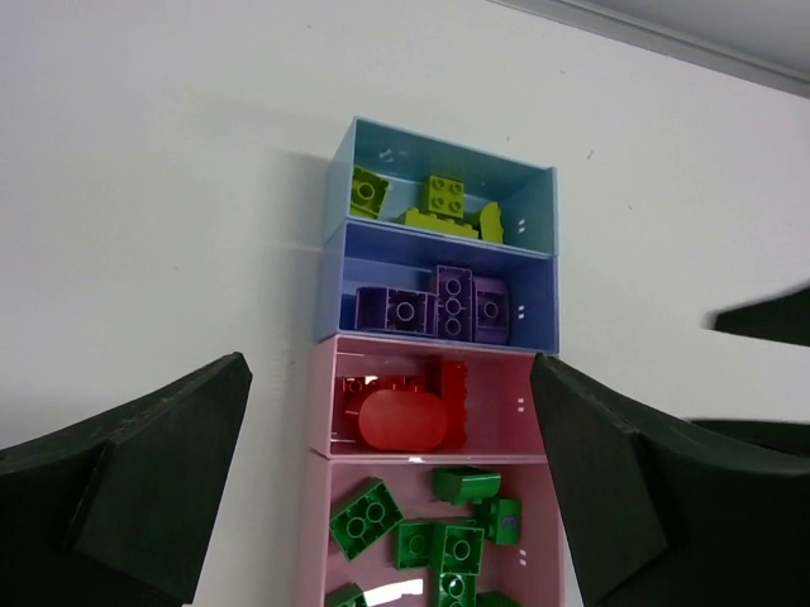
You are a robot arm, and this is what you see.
Q1. Please report the left/right offset of the purple brick at <451, 283> from the gripper. Give it in mm.
A1. 41 millimeters right

Q2. How far off are the gripper fingertips from the green brick at <370, 512> (mm)?
A2. 234 millimeters

Q3. How far does the purple lego at <392, 310> lie from the point of view of this shot (mm)?
A3. 354 millimeters

